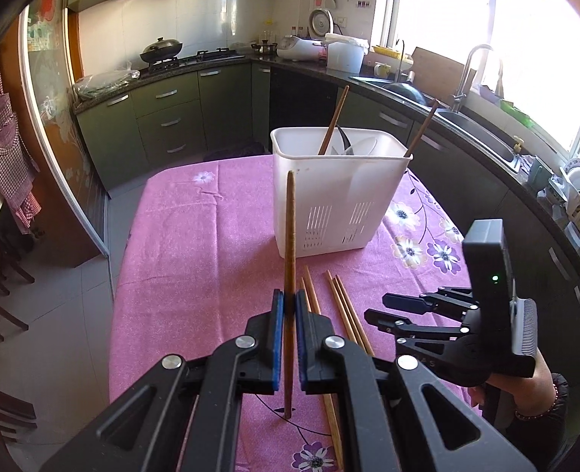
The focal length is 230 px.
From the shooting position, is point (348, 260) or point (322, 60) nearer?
point (348, 260)

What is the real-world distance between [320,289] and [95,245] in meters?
1.341

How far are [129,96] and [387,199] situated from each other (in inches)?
62.54

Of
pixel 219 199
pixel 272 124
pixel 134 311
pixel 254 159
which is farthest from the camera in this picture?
pixel 272 124

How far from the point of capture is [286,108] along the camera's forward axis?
4.165 ft

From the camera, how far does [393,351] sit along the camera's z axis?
0.756 feet

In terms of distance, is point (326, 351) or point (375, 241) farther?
point (375, 241)

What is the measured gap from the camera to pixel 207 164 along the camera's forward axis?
0.451 meters

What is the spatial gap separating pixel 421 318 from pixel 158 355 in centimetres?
32.6

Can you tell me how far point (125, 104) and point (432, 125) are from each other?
1.635 metres

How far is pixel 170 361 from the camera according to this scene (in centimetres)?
6.4

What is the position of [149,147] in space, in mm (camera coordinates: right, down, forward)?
(-988, -633, 1355)

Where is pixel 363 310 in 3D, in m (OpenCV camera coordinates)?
(0.090, 0.090, 0.266)

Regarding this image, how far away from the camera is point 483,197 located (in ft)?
1.786

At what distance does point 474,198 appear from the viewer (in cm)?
57.4

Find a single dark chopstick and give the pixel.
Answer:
(289, 234)

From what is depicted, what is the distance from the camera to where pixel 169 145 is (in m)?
1.446

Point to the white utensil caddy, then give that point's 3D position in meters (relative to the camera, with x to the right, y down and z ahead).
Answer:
(339, 203), at (0.053, -0.034, 0.242)

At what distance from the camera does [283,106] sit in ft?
4.190
